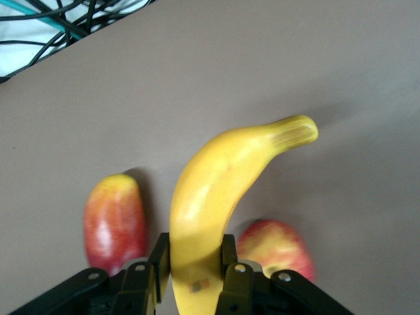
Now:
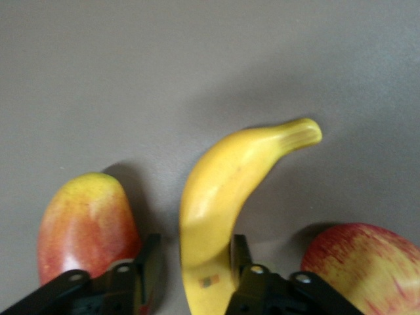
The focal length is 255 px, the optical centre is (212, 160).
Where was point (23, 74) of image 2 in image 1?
[77, 104]
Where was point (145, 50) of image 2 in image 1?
[157, 100]
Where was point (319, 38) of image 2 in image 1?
[262, 107]
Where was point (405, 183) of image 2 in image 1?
[305, 200]
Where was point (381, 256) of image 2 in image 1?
[268, 236]
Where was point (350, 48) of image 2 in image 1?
[280, 115]
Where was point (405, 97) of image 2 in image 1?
[309, 148]
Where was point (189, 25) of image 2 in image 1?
[185, 88]
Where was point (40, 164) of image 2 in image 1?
[82, 163]
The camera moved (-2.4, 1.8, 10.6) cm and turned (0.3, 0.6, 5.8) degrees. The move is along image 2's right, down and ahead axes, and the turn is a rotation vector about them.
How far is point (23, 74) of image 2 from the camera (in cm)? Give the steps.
Same point in image 1: (77, 104)
Lens distortion: small
Corrected for the turn = (77, 104) rotated by (-0.3, -0.6, -5.8) degrees = (69, 119)
Parallax in x = 69 - 23 = 46 px
Pixels from centre = 69 - 212 = -143 px
Depth = (focal length * move right - pixels from centre * move ahead) / parallax = (255 * (-2.4) - (-143) * 10.6) / 46 = (-612 - (-1515.8)) / 46 = 903.8 / 46 = 19.6 cm
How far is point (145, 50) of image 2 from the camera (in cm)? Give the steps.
Same point in image 1: (157, 100)
Lens distortion: small
Corrected for the turn = (157, 100) rotated by (-0.3, -0.6, -5.8) degrees = (149, 107)
Parallax in y = 107 - 50 = 57 px
Pixels from centre = 107 - 160 = -53 px
Depth = (focal length * move down - pixels from centre * move ahead) / parallax = (255 * 1.8 - (-53) * 10.6) / 57 = (459 - (-561.8)) / 57 = 1020.8 / 57 = 17.9 cm
